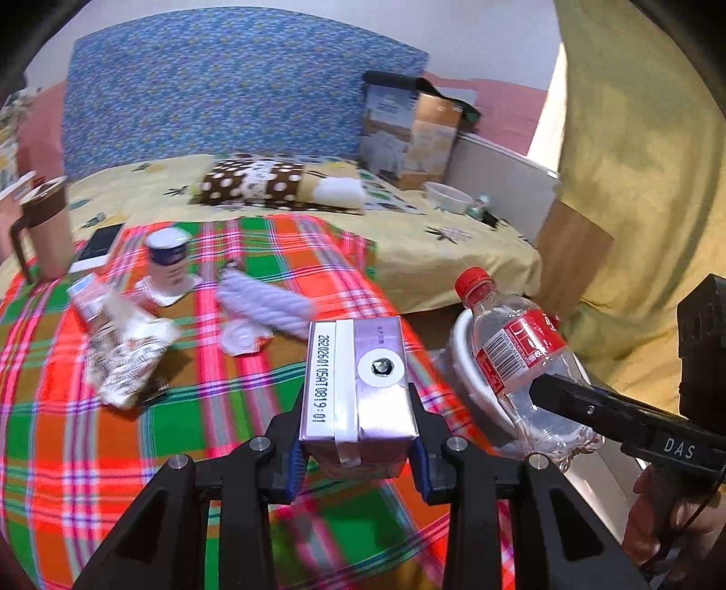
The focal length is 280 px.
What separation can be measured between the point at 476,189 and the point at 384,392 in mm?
1409

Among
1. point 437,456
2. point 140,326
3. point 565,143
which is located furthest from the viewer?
point 565,143

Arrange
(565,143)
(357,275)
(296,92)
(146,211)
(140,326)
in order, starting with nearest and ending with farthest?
(140,326)
(357,275)
(146,211)
(565,143)
(296,92)

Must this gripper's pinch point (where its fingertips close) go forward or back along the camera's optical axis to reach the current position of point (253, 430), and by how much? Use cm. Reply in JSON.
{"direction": "forward", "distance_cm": 5.1}

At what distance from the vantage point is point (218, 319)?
25.3 cm

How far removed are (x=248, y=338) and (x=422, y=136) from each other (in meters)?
1.211

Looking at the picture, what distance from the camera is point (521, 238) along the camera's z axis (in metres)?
1.004

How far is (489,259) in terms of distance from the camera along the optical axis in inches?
32.49

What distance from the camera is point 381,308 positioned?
0.319 meters

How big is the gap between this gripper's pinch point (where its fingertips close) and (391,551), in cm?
11.5

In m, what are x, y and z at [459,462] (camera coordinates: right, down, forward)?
(0.028, 0.041, 0.069)

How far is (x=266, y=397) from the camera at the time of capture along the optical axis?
0.676ft

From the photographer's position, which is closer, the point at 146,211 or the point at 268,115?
the point at 146,211

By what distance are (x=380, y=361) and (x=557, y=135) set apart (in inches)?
52.93

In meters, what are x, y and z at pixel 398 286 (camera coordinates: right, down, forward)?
(0.097, -0.084, 0.708)

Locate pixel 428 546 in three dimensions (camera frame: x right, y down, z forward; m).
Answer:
(0.046, 0.153, 0.139)

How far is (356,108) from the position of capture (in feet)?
3.897

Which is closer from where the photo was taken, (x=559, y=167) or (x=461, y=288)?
(x=461, y=288)

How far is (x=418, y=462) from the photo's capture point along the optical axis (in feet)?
0.251

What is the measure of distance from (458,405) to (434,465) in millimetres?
191

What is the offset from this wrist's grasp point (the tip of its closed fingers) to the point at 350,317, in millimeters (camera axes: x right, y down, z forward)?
(-10, -36, 165)

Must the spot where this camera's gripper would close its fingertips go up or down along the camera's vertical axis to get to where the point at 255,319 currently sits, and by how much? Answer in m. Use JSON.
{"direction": "up", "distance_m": 0.035}

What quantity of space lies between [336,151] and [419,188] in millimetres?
508

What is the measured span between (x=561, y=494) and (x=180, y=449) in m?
0.212

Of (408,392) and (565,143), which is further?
(565,143)

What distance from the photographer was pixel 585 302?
0.854 m

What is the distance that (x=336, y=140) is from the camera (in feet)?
4.228
